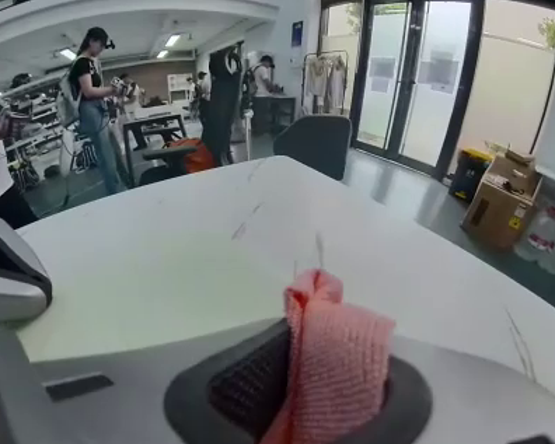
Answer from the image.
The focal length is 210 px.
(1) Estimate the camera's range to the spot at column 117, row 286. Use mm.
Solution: 208mm.
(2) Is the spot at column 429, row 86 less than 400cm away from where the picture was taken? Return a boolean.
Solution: True
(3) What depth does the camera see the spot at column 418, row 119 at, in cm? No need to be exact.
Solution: 229cm.
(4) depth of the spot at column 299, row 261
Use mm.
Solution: 243mm.
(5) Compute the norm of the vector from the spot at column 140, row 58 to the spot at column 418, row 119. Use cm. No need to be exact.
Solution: 735cm.
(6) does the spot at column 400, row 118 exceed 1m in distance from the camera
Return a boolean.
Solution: True
